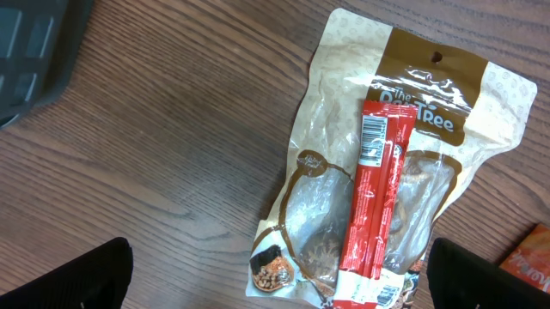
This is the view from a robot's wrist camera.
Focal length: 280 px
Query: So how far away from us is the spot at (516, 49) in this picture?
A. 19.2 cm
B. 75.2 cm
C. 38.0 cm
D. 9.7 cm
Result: A
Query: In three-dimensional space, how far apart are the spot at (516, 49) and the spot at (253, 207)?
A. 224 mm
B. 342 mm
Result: A
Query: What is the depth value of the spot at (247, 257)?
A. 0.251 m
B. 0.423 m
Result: A
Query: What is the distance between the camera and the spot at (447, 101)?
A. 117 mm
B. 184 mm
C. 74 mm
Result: B
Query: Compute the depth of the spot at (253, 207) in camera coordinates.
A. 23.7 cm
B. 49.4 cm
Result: A
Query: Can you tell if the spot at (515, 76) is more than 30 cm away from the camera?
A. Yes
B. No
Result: B
